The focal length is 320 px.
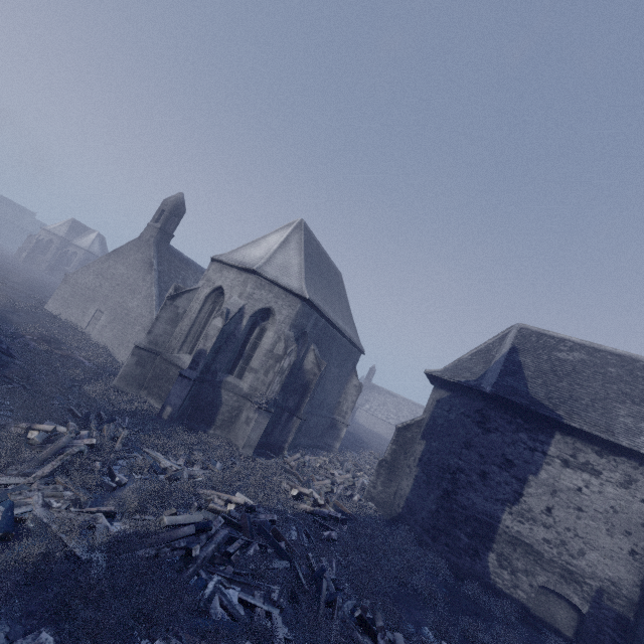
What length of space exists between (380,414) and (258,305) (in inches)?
2253

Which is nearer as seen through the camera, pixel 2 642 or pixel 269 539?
pixel 2 642

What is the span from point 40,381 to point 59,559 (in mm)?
7908

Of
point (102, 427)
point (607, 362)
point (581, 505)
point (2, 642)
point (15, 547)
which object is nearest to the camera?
point (2, 642)

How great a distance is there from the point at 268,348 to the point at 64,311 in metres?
21.0

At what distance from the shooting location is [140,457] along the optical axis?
966 cm

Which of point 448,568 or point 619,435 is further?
point 448,568

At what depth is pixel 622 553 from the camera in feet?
35.4

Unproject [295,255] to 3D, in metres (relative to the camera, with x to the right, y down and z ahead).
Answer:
(-1.40, -3.52, 16.94)

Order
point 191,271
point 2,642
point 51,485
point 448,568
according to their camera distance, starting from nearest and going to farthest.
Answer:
point 2,642, point 51,485, point 448,568, point 191,271

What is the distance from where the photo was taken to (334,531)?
32.1 feet

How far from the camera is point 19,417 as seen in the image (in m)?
8.59

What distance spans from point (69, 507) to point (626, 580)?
53.4 ft

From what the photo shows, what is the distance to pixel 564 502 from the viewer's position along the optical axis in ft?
38.5

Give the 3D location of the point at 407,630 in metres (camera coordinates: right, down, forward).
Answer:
(1.95, 7.06, 7.37)

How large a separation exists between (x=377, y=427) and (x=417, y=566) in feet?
184

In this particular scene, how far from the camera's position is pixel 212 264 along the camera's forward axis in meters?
16.0

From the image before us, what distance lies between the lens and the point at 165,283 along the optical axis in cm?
2402

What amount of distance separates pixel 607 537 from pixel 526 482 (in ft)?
8.68

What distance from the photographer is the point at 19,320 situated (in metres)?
19.0

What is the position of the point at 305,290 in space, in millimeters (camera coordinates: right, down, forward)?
(-822, -1570, 15945)

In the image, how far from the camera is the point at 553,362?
1485cm

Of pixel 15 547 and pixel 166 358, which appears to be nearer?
pixel 15 547
